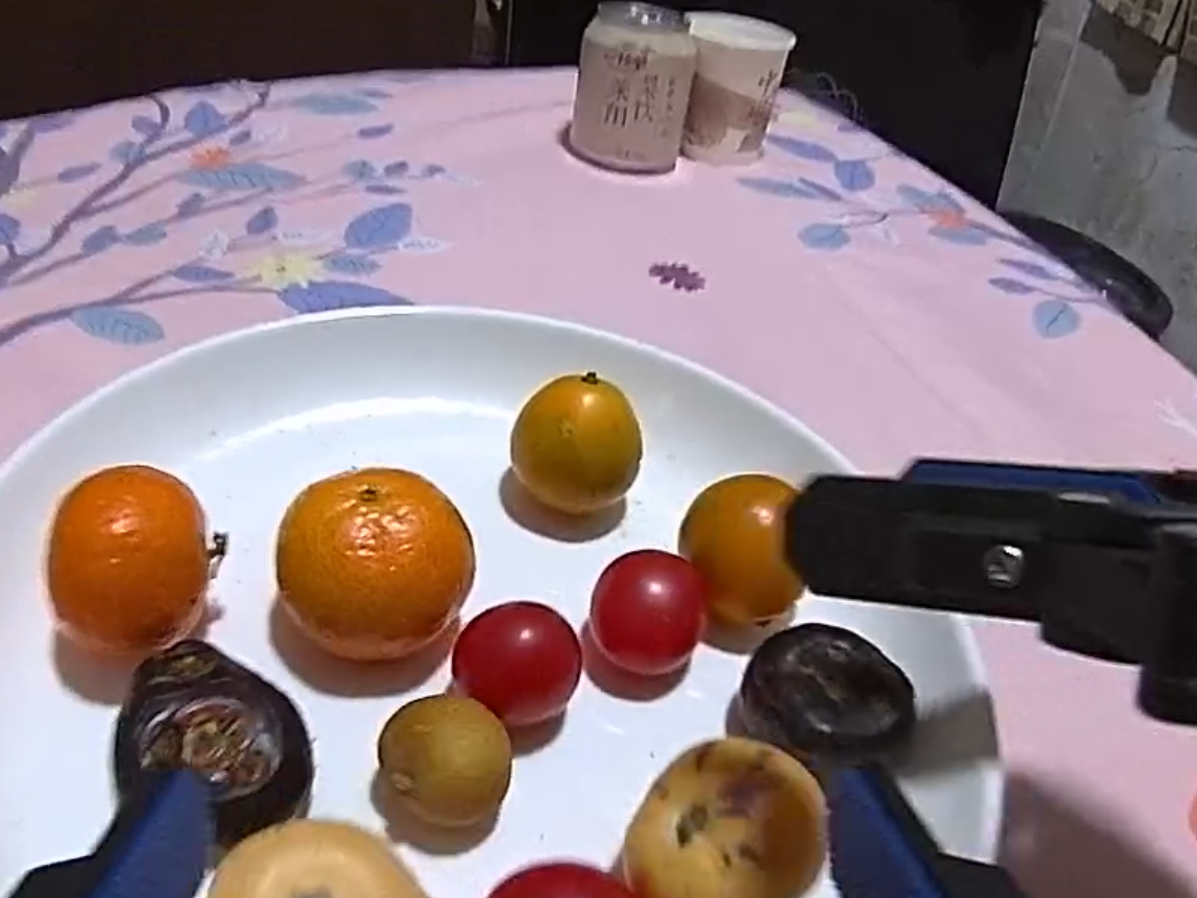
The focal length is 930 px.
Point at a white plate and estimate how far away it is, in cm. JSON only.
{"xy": [377, 385], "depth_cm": 28.8}
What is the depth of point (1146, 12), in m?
1.069
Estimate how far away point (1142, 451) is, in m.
0.346
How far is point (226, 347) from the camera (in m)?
0.269
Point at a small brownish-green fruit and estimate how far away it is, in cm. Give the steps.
Location: (443, 759)
Edges: (379, 761), (511, 761)
Size in pixels = 511 - 379 = 132 px
Actual size ~ 2.7 cm
Depth = focal length * actual size / size in pixels = 930 * 2.7 / 132 = 19.0 cm
